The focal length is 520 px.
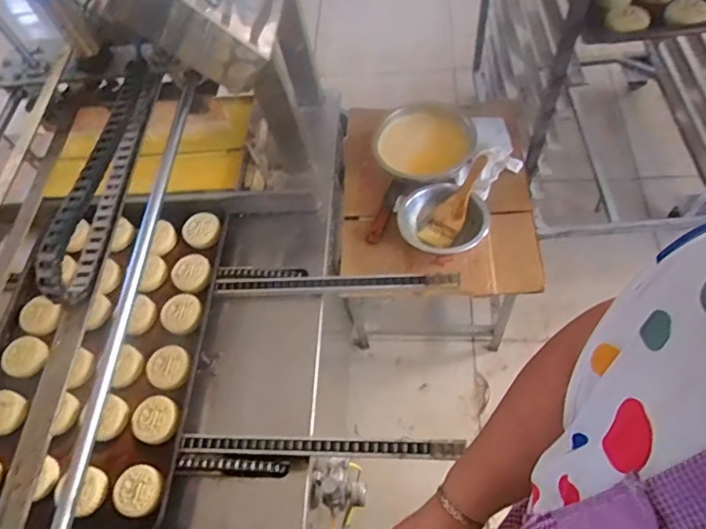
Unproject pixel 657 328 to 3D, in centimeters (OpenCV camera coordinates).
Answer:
(15.3, 3.2, 26.1)

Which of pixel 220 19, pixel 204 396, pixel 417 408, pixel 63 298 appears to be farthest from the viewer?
pixel 417 408

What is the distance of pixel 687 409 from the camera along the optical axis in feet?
0.76

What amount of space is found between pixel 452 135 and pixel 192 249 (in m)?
0.68

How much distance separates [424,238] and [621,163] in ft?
3.43

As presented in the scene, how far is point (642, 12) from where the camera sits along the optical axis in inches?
36.54

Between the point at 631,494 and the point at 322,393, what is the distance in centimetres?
130.4

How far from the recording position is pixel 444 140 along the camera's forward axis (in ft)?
4.26

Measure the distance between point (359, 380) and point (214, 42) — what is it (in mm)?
973

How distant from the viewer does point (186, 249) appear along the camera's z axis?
3.307 feet

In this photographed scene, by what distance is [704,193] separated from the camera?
1.58 metres

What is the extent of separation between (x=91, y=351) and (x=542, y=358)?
31.10 inches

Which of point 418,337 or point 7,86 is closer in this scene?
point 7,86

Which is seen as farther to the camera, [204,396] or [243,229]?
[243,229]

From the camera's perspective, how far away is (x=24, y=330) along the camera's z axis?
3.139ft

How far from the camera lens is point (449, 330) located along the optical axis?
4.878 ft

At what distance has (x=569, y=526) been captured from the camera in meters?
0.29

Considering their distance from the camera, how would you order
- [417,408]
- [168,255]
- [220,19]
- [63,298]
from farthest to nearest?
[417,408] → [168,255] → [220,19] → [63,298]

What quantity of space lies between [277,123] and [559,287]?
97.3 cm

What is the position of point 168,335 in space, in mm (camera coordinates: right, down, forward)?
(-324, 124, 917)

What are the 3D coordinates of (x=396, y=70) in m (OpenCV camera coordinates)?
(0.173, -0.767, 2.058)

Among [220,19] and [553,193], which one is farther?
[553,193]

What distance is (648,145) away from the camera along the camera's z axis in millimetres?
1825
